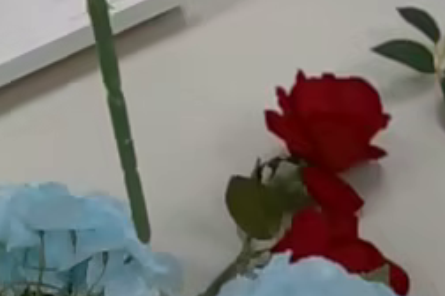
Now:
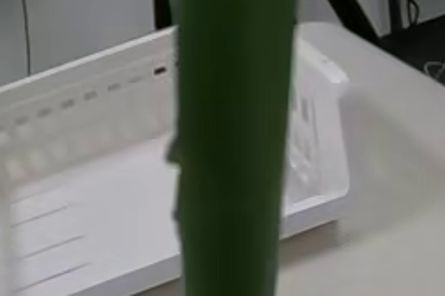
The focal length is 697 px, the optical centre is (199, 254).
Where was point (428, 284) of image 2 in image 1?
[256, 48]
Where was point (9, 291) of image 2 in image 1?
out of view
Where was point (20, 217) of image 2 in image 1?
out of view
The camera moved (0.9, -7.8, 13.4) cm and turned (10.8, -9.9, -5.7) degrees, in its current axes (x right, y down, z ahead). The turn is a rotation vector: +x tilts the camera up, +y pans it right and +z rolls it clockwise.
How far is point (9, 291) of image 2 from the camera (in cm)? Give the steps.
In image 1: out of view, so can't triangulate
Depth by eye ≈ 59.3 cm
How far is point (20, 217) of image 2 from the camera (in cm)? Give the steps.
In image 1: out of view, so can't triangulate
Depth by eye ≈ 68.6 cm
